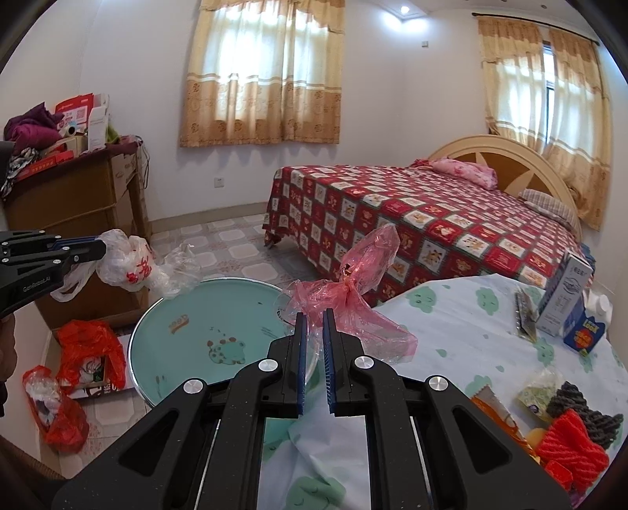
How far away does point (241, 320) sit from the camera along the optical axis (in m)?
0.362

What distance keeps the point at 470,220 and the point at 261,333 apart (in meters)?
0.686

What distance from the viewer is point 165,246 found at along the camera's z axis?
1614 mm

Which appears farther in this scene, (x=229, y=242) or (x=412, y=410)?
(x=229, y=242)

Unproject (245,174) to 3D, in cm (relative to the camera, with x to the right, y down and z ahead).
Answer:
(-59.1, -75.2, 204.6)

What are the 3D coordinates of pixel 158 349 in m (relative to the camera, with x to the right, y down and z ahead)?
(-0.202, 0.123, 0.260)

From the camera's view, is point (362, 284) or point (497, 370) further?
point (497, 370)

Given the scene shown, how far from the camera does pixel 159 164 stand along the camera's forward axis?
1.581 meters

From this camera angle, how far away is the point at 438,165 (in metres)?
1.921

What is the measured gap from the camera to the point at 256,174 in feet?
6.902

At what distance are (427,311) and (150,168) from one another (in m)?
2.078

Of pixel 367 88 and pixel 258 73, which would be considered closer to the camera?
pixel 258 73

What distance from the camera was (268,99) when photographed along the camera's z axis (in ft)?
5.705

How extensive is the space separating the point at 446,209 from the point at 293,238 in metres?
0.873

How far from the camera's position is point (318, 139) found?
2191 mm

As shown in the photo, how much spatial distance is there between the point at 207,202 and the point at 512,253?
2.140 metres

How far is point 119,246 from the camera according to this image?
17.4 centimetres
